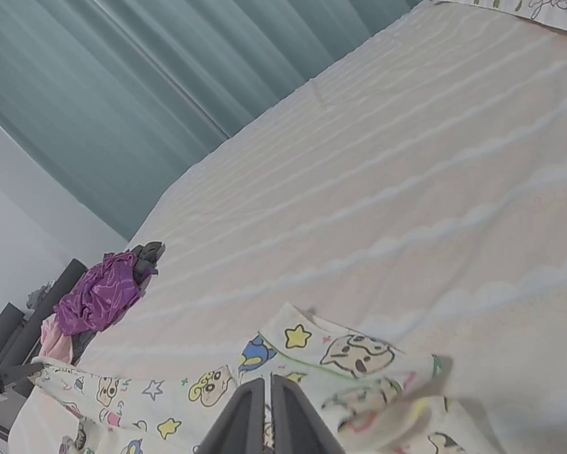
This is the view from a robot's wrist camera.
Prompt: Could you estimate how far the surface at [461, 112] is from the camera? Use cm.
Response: 30.4 cm

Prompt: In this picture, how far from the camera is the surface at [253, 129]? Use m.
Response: 1.097 m

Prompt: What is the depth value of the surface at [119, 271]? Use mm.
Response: 648 mm

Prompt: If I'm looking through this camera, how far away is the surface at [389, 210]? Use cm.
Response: 28.3 cm

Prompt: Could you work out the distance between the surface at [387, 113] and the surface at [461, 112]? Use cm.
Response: 14.2 cm

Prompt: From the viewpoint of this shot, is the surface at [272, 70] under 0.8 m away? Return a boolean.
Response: false

